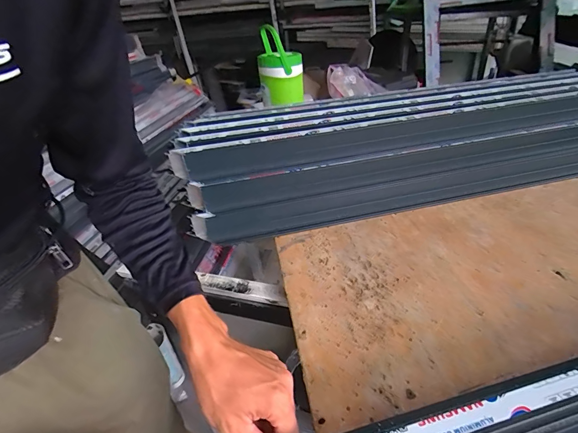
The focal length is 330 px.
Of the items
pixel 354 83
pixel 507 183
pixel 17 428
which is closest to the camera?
pixel 17 428

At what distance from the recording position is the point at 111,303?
0.505m

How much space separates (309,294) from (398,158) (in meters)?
0.326

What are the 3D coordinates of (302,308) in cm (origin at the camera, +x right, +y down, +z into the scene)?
(2.1, 13.6, 48.9)

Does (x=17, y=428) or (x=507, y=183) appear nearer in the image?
(x=17, y=428)

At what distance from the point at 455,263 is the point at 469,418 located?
11.13 inches

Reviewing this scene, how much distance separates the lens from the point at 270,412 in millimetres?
306

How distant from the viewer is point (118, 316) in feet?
1.661

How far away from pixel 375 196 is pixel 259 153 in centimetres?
24.8

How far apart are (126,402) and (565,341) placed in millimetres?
608

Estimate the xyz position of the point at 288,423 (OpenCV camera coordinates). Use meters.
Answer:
(0.000, 0.194, 0.312)

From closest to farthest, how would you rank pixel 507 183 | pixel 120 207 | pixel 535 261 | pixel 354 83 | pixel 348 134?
1. pixel 120 207
2. pixel 535 261
3. pixel 348 134
4. pixel 507 183
5. pixel 354 83

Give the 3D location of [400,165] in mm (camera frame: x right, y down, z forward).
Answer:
(223, -102, 646)

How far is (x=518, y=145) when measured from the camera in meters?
0.673

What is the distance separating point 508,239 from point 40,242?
2.285 ft

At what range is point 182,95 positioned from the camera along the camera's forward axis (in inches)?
97.98

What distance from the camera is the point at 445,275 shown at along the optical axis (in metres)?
0.503

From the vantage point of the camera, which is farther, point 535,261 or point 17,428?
point 535,261

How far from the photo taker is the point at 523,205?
0.636 meters

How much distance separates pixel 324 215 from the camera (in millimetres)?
665

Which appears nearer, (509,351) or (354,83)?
(509,351)

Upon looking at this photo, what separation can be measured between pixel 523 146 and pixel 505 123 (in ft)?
0.213

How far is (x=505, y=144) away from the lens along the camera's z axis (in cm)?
66.8
